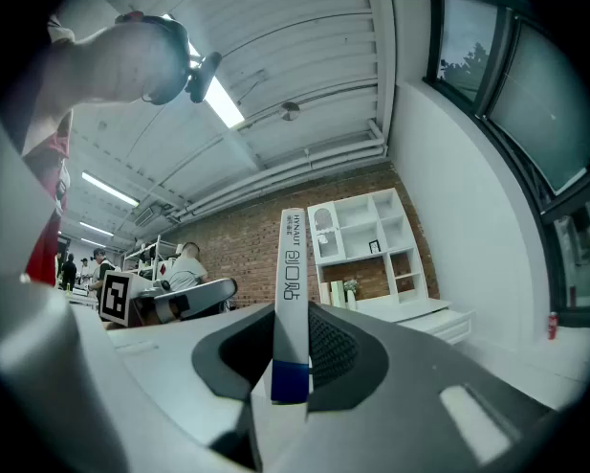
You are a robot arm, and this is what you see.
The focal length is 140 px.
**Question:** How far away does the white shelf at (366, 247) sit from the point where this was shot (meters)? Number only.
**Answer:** 1.52

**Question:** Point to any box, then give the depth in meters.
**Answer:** (292, 281), 0.10 metres

